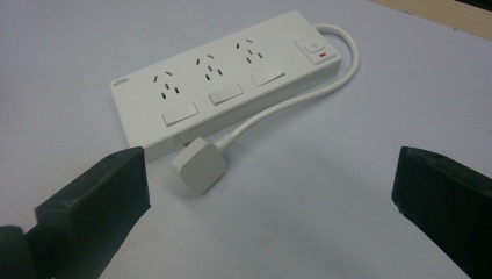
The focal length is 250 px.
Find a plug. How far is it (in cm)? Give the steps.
Pixel: (199, 164)
Edge pixels: (184, 181), (218, 146)
Size in pixels = √((218 − 184)² + (181 − 146)²) = 49 px
Actual size ≈ 3.7 cm
Depth = focal length × actual size / size in pixels = 250 × 3.7 / 49 = 18.9 cm
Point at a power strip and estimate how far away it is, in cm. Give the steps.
Pixel: (194, 93)
Edge pixels: (123, 125), (322, 36)
Size in pixels = √((322 − 123)² + (125 − 36)²) = 218 px
Actual size ≈ 20.9 cm
Depth = focal length × actual size / size in pixels = 250 × 20.9 / 218 = 24.0 cm
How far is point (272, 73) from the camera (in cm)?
23.5
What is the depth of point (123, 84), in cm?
24.1
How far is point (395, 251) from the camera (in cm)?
18.4
